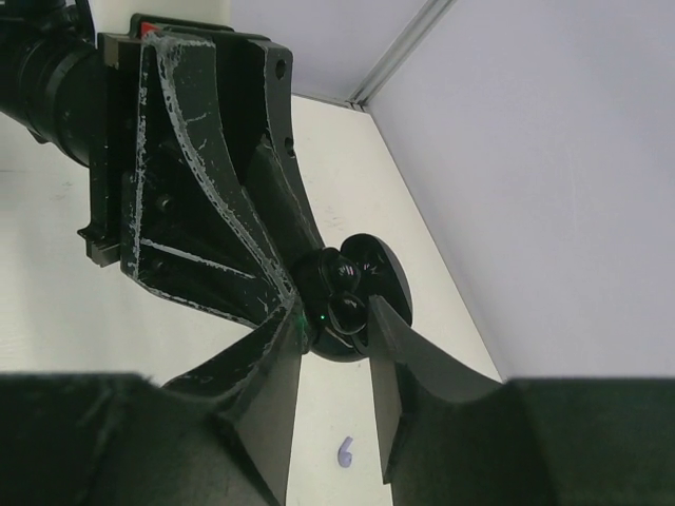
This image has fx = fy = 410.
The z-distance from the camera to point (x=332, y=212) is 64.4 centimetres.
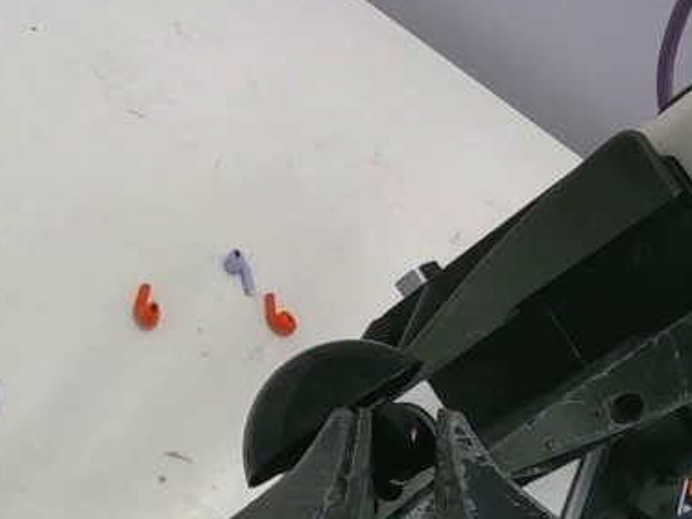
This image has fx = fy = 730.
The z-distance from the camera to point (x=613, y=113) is 72.4 centimetres.
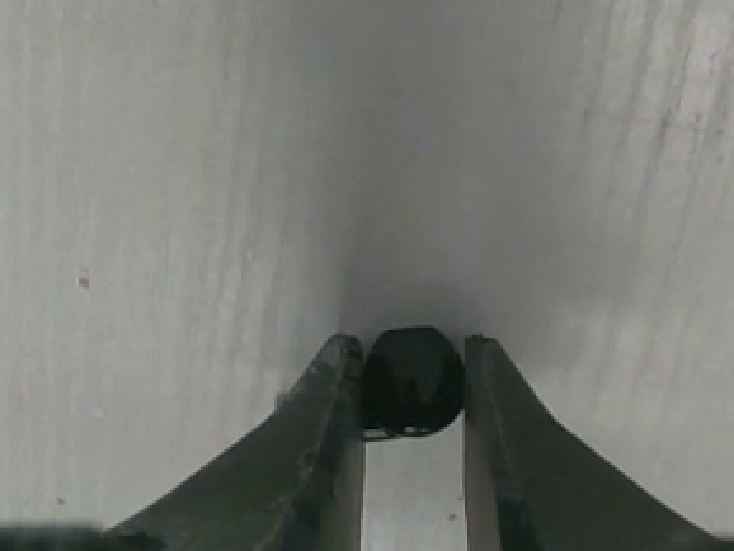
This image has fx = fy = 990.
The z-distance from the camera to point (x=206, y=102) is 13.8 centimetres.
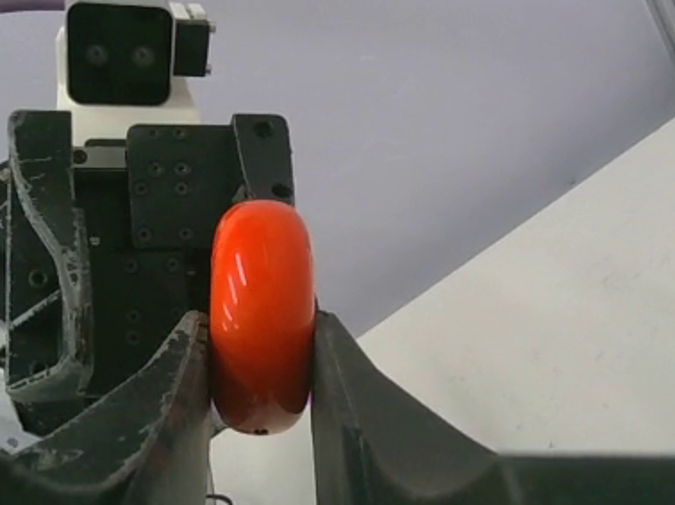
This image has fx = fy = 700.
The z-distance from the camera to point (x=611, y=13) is 83.2 centimetres.
